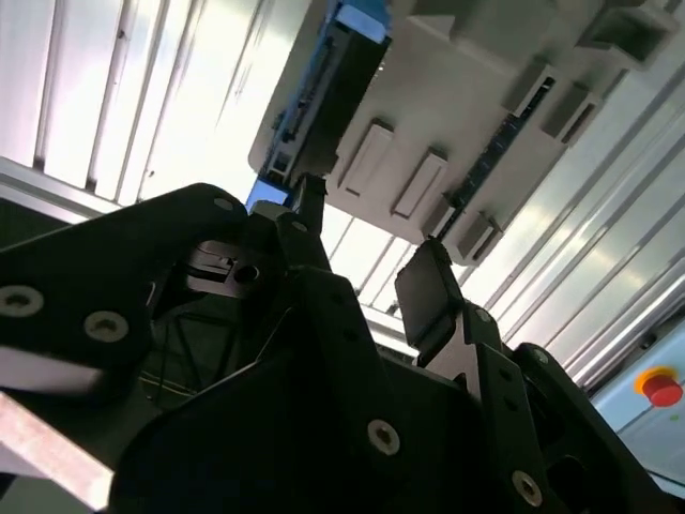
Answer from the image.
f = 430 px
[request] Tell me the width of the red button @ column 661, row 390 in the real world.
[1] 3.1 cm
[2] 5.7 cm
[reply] 1
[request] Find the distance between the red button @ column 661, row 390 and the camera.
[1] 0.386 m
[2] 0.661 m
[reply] 1
